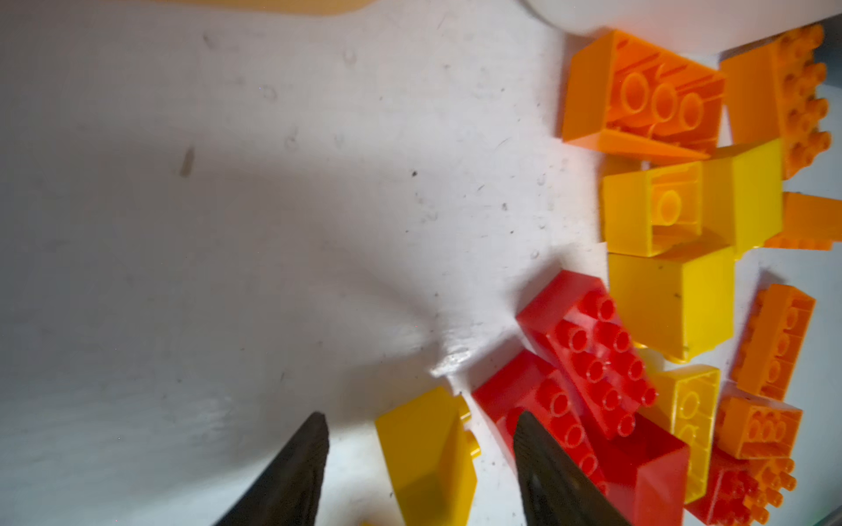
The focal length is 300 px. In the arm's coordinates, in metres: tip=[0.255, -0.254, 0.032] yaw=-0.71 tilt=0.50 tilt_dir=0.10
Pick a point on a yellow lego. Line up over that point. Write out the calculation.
Yellow lego: at (423, 460)
Spot straight below the gripper: (401, 391)
Gap right in the image ≈ -0.001 m
Gap up in the image ≈ -0.008 m
Image right, in the arm's axes = (cos(yaw), sin(yaw)) = (cos(-0.71), sin(-0.71)) = (0.758, -0.652)
Image up, in the arm's axes = (-sin(yaw), cos(yaw)) = (0.652, 0.758)
Move = gap right × image right + gap up × image up = -0.001 × (0.758, -0.652) + (-0.008) × (0.652, 0.758) = (-0.006, -0.005) m
New position = tip + move = (0.255, -0.254) + (-0.006, -0.005) = (0.249, -0.259) m
Distance to move = √((-0.006)² + (-0.005)²) = 0.008 m
Lined up already (within 0.02 m)? 0.008 < 0.02, so yes
